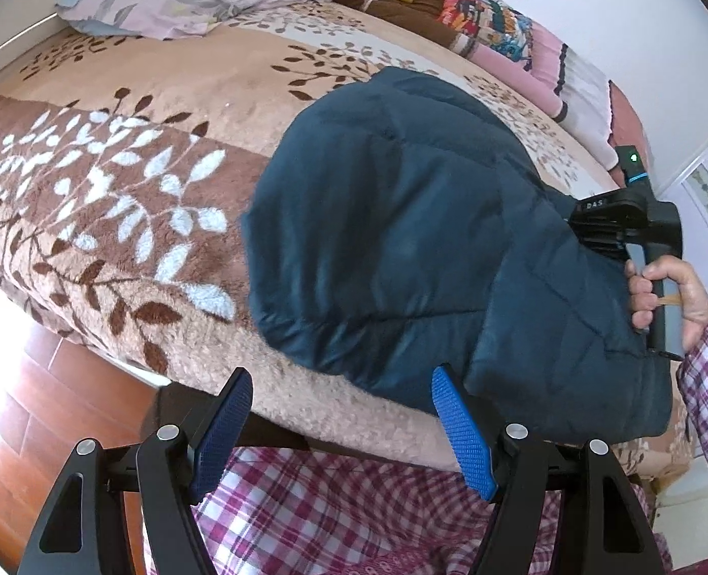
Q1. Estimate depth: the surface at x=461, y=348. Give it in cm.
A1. 13.8 cm

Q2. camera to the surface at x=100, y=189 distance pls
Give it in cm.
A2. 16.8 cm

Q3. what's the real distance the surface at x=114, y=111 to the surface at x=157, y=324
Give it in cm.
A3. 23.5 cm

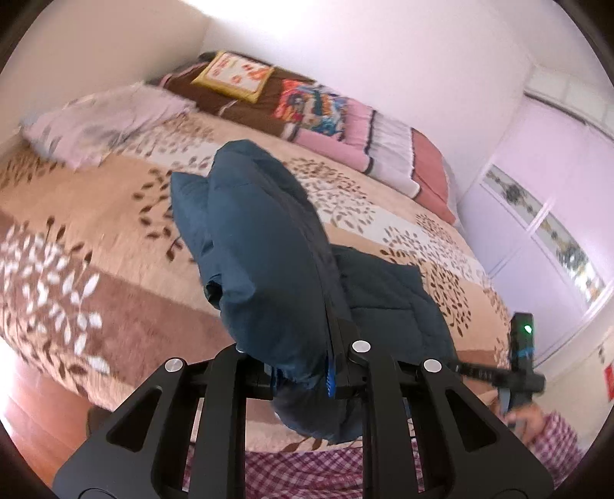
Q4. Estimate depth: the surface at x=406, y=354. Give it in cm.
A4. 31.7 cm

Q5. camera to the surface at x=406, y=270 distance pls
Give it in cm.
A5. 46.3 cm

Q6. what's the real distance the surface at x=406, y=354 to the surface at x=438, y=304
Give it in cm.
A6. 31.1 cm

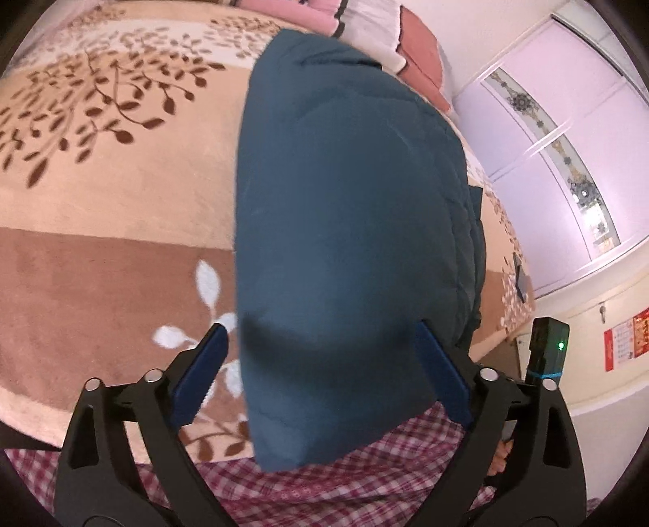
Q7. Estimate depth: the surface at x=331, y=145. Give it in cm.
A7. 12.9 cm

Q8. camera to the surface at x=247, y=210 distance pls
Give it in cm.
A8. 14.2 cm

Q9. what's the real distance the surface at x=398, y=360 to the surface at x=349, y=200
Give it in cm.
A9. 9.0 cm

